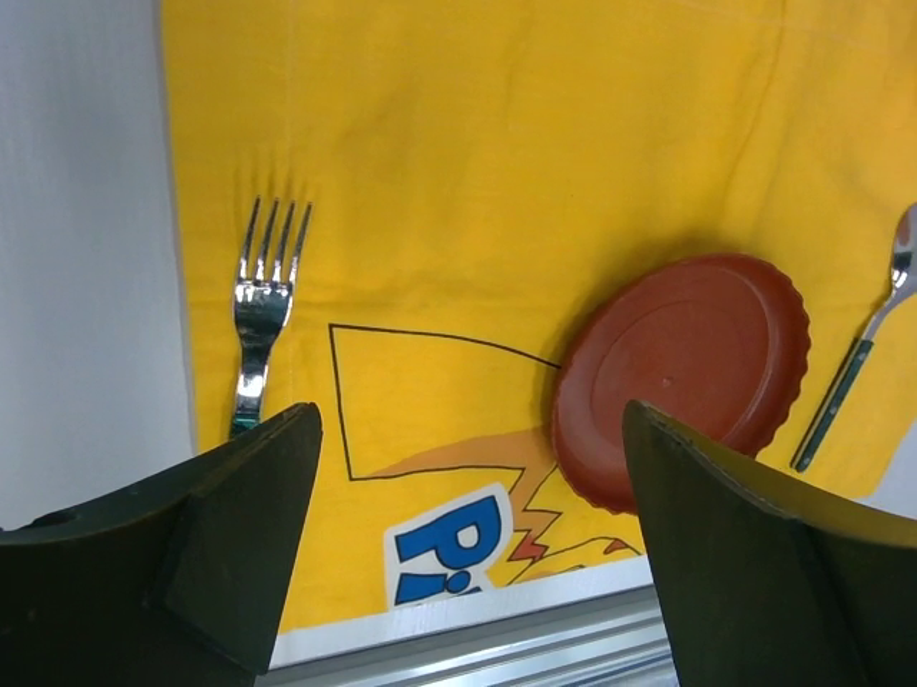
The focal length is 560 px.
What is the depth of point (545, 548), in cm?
37.5
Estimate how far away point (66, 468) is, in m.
0.241
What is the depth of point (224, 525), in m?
0.093
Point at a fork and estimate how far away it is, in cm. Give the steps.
Position in the image: (262, 308)
Edges: (234, 313), (285, 323)
Span in pixels = sqrt((285 - 234)^2 + (323 - 313)^2) = 52 px
Actual span: about 2.1 cm
Distance from the camera = focal length * actual span / span in pixels = 560 * 2.1 / 52 = 22.6 cm
